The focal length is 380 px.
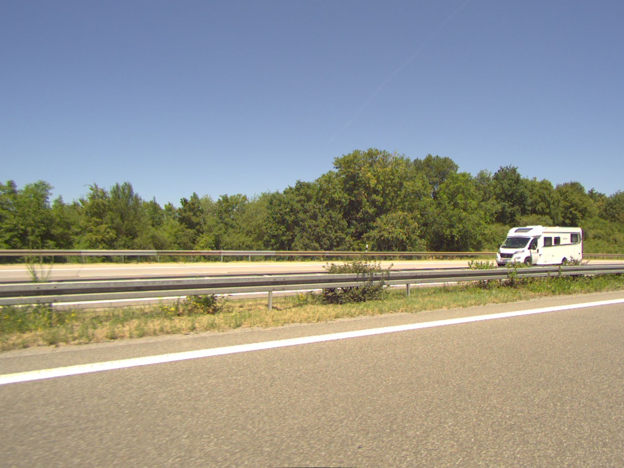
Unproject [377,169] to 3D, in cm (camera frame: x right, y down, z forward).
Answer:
(839, -792, 4870)

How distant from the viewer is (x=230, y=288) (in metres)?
7.57

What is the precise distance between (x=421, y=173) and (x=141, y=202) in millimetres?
47092

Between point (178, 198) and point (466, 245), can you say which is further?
point (178, 198)

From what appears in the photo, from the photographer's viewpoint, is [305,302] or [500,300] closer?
[305,302]

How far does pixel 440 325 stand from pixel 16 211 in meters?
60.2

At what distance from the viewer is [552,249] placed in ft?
86.3

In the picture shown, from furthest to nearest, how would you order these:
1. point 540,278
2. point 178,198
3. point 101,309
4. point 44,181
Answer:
point 178,198
point 44,181
point 540,278
point 101,309

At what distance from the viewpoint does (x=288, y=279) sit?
824 centimetres

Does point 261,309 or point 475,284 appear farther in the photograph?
point 475,284

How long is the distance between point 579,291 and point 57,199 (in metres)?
61.5

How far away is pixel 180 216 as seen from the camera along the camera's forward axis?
66.4 metres

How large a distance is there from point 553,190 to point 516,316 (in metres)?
62.4

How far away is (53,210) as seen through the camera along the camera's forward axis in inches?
2083

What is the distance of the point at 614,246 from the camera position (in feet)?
197

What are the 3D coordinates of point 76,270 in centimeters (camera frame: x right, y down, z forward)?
(-1009, 149, 1668)

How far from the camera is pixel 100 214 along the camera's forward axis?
191 feet

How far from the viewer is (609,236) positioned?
62.4m

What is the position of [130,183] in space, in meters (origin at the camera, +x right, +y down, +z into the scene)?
(-28.27, -7.47, 60.35)

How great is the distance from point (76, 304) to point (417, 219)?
4871cm

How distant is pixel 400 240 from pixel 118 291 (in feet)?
137

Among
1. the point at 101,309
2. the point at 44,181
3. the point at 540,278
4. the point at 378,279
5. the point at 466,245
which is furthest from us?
the point at 44,181

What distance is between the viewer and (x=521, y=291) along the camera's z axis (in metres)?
11.0
